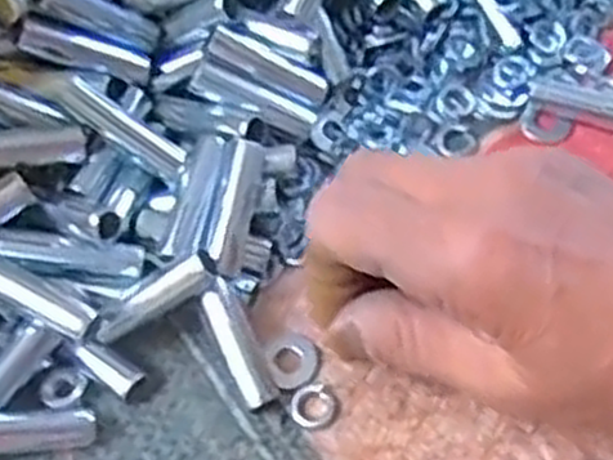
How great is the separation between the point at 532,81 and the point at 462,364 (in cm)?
13.1

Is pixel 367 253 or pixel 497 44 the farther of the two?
pixel 497 44

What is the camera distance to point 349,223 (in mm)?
268

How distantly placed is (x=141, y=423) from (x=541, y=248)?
0.134 m

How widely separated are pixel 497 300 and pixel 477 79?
137 millimetres

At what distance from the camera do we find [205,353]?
1.057 ft

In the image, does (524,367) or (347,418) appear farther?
(347,418)

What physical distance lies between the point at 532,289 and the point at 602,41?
16.6cm

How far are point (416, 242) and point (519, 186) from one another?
0.032 metres

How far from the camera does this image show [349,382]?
0.317m

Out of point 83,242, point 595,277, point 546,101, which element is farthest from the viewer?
point 546,101

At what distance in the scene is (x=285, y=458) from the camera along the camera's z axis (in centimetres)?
30.4

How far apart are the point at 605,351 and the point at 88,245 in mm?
157

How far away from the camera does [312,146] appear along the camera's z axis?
35.2 centimetres

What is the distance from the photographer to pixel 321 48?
1.144ft

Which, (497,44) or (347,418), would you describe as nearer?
(347,418)

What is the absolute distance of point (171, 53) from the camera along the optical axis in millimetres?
349

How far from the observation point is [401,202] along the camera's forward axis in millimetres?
270

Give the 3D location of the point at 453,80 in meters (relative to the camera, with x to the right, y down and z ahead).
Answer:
(0.052, -0.053, 0.366)

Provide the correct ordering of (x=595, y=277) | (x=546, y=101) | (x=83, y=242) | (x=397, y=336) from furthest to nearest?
(x=546, y=101), (x=83, y=242), (x=397, y=336), (x=595, y=277)

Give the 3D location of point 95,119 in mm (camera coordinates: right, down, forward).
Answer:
(-64, -33, 321)

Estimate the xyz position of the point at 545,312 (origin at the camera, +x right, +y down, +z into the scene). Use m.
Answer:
(0.059, 0.020, 0.251)

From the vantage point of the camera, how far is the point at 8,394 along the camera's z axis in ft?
1.005
